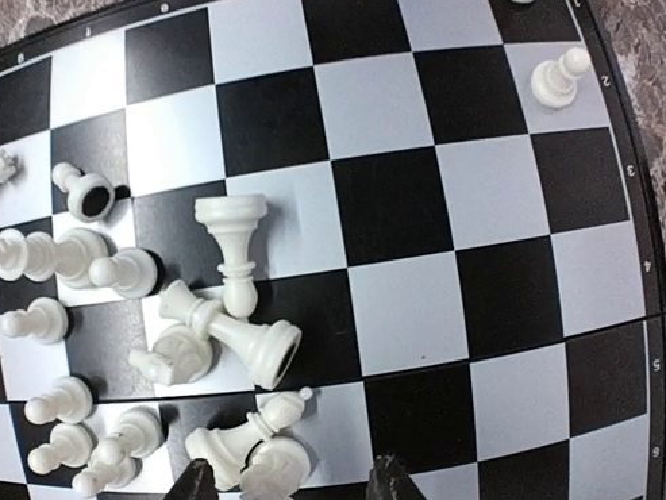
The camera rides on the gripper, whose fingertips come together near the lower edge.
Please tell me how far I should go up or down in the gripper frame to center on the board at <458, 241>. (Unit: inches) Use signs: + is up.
1.3
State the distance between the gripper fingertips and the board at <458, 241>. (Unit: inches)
3.1
